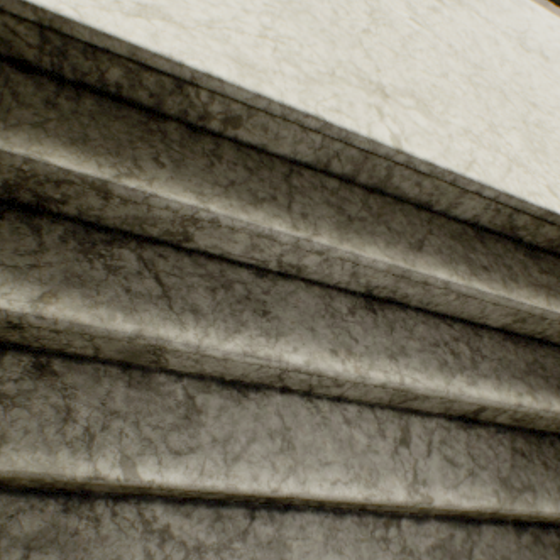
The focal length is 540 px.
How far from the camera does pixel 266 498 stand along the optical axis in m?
1.49

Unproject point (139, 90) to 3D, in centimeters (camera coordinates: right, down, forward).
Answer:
(-36, -48, 152)

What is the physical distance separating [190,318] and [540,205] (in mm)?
1248

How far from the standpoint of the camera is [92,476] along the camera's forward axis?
1.24m

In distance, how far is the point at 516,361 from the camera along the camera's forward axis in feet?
5.99

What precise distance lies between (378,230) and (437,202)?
12.1 inches

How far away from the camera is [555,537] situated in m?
1.85

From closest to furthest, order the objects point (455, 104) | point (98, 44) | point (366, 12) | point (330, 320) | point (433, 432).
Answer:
point (98, 44), point (330, 320), point (433, 432), point (455, 104), point (366, 12)

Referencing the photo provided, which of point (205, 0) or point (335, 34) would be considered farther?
point (335, 34)

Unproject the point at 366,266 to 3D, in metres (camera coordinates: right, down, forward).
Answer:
(0.26, -0.03, 1.58)

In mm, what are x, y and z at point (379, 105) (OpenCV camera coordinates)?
(322, -538, 1757)

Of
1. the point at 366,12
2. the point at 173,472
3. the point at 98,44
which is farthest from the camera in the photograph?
the point at 366,12

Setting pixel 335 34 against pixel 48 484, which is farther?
pixel 335 34

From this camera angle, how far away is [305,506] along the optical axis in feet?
5.13

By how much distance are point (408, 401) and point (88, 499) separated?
0.97m

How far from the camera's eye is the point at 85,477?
4.05 ft

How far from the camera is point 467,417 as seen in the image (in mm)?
1794

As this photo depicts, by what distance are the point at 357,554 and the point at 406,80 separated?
1.59m

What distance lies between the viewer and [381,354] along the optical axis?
1.59m

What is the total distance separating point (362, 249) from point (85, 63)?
85cm

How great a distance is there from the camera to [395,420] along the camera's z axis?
5.50 ft

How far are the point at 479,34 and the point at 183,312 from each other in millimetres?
2106

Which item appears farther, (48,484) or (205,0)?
(205,0)
